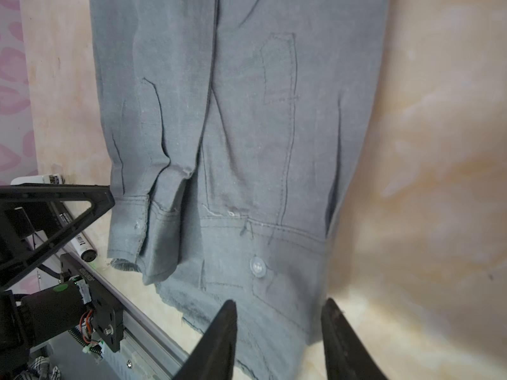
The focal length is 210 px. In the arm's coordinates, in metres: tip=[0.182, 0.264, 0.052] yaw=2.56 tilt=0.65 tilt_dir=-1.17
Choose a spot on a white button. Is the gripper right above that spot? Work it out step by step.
White button: pixel (258, 267)
Going straight down, the gripper lands at: (295, 290)
Error right in the picture ≈ -0.025 m
Error up in the picture ≈ 0.005 m
Picture right, in the arm's axes = (cos(yaw), sin(yaw)) = (cos(2.56), sin(2.56)) = (-0.836, 0.549)
Picture up, in the arm's axes = (-sin(yaw), cos(yaw)) = (-0.549, -0.836)
Move = error right · picture right + error up · picture up = -0.025 · (-0.836, 0.549) + 0.005 · (-0.549, -0.836) = (0.018, -0.018) m
New position = tip + move = (0.182, 0.264) + (0.018, -0.018) = (0.200, 0.246) m
Distance to move = √(0.018² + (-0.018)²) = 0.025 m
Lined up (within 0.02 m)? 0.025 ≥ 0.02, so no
